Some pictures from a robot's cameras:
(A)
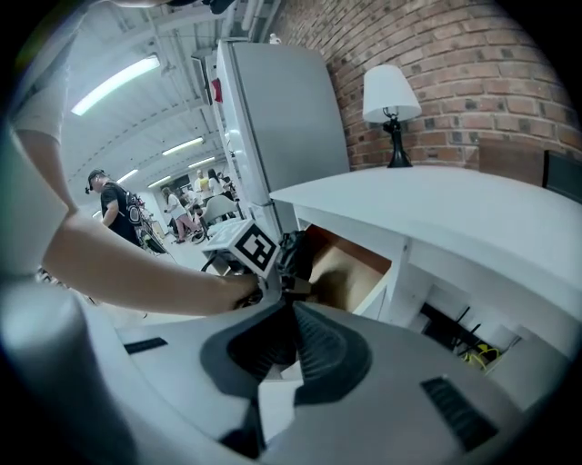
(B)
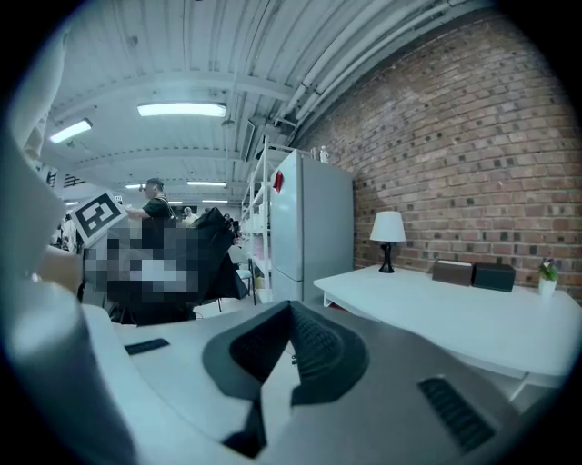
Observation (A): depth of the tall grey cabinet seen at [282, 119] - 19.2 inches.
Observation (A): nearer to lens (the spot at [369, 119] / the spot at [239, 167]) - The spot at [369, 119].
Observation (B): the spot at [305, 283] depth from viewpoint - 33.4 inches.
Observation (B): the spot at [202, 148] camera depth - 100.2 inches.
